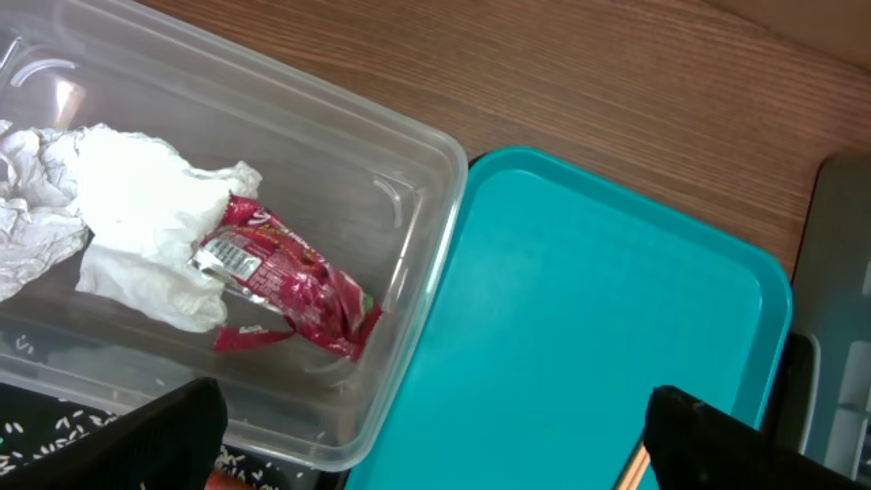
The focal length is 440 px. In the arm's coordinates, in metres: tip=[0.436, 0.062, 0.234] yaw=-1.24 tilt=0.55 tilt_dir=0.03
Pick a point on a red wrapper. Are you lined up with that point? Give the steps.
Red wrapper: pixel (252, 251)
Spot straight below the gripper: (378, 313)
Offset right in the picture ≈ -0.075 m
Offset up in the picture ≈ 0.041 m
Picture right, in the arm's axes = (cos(yaw), sin(yaw)) = (cos(-1.24), sin(-1.24)) = (0.325, -0.946)
Picture up, in the arm's axes = (-sin(yaw), cos(yaw)) = (0.946, 0.325)
Move = offset right × picture right + offset up × picture up = -0.075 × (0.325, -0.946) + 0.041 × (0.946, 0.325) = (0.014, 0.084) m
Goal = tip + move = (0.436, 0.062) + (0.014, 0.084) = (0.450, 0.146) m
Distance to move = √(0.014² + 0.084²) = 0.085 m
Lined up (within 0.02 m)? 0.085 ≥ 0.02, so no
